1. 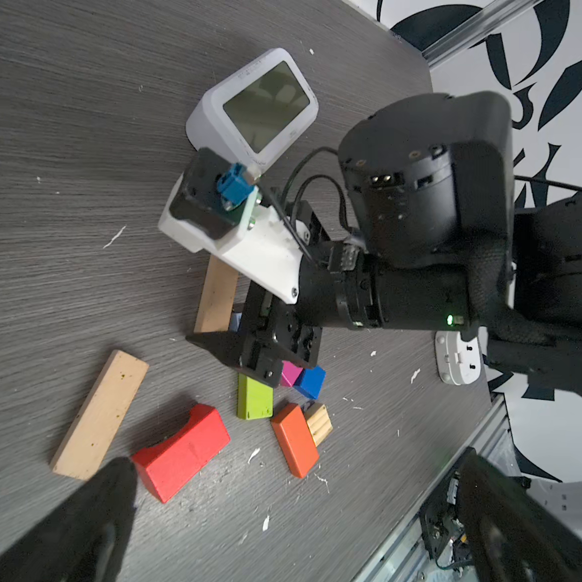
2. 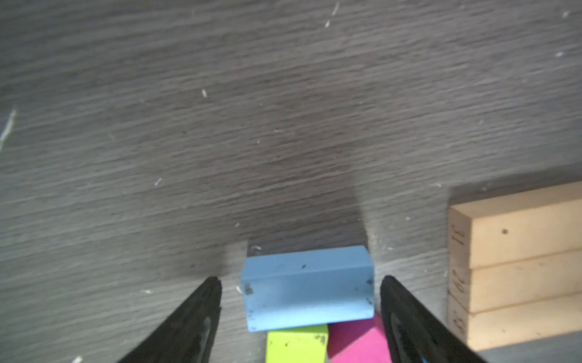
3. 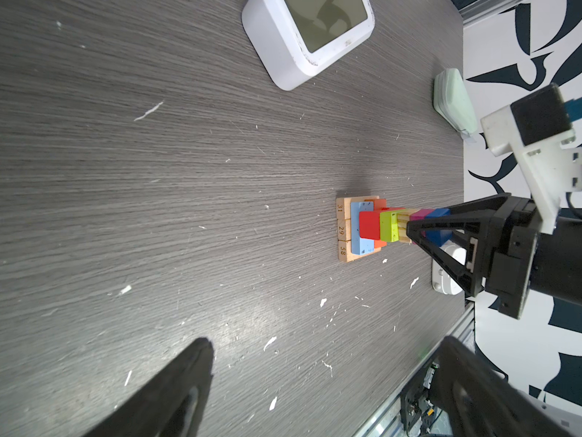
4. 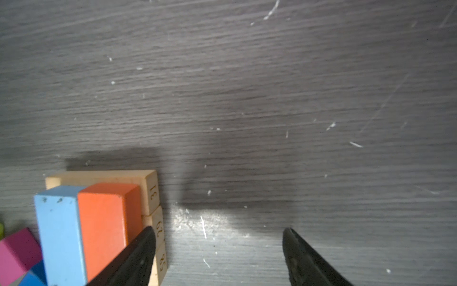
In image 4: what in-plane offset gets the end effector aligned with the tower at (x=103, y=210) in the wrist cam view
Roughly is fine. Roughly 66 millimetres left and 13 millimetres up.
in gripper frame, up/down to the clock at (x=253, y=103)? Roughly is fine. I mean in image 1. Just 90 millimetres up.
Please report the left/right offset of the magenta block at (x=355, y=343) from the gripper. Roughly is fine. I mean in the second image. Approximately 29 millimetres right.
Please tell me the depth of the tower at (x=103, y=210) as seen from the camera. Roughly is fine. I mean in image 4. About 93 millimetres.
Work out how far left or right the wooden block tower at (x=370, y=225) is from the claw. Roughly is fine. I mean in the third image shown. My estimate is 60 millimetres right.
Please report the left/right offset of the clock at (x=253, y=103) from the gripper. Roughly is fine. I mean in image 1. My estimate is 31 millimetres left.
